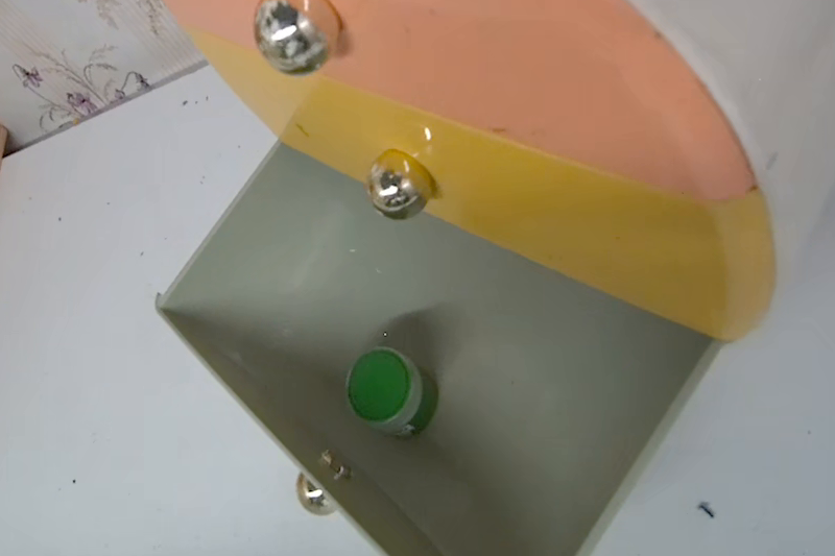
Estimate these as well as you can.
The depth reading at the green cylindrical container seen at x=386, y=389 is 31.1cm.
